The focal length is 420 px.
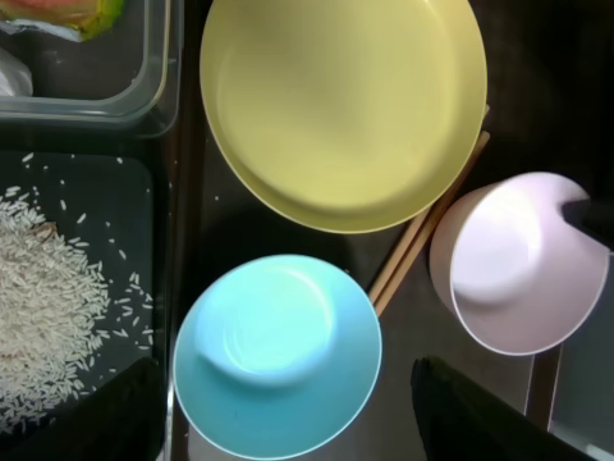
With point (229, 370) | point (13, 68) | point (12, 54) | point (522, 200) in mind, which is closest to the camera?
point (13, 68)

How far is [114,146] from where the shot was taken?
0.23 m

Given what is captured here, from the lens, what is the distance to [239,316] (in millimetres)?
266

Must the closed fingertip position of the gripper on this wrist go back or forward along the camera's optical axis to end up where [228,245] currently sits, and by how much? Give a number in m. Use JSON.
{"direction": "forward", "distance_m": 0.165}

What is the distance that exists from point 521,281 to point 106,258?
0.969 feet

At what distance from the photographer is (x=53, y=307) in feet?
0.75

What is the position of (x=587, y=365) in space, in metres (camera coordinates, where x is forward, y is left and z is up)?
(0.332, -0.218, -0.105)

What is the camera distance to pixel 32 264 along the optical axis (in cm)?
22.1

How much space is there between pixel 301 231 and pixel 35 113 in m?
0.17

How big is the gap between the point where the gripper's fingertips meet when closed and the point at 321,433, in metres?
0.17

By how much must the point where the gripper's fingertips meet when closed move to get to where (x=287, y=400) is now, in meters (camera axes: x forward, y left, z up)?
(0.177, 0.007, -0.077)

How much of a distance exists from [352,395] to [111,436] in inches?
8.04

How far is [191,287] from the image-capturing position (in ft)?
0.84

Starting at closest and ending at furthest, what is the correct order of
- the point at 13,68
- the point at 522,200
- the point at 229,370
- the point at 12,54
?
the point at 13,68 → the point at 12,54 → the point at 229,370 → the point at 522,200

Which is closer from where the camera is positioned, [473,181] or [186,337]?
[186,337]

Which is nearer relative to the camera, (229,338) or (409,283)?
(229,338)

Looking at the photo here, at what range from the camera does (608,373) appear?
31.8 cm

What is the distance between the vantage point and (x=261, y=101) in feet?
0.83

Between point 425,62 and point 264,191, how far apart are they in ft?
0.46

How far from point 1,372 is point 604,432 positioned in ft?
1.35

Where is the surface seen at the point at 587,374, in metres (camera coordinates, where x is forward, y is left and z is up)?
(0.331, -0.218, -0.112)

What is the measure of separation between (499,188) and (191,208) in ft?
0.64

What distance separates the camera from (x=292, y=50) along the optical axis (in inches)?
10.07

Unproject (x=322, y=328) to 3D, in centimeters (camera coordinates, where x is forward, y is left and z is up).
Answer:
(28.2, -1.0, -6.6)

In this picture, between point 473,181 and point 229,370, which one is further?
point 473,181

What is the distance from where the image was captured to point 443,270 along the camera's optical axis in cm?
27.5

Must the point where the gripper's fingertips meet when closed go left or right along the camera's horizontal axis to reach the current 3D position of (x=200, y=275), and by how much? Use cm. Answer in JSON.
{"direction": "left", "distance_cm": 6.1}
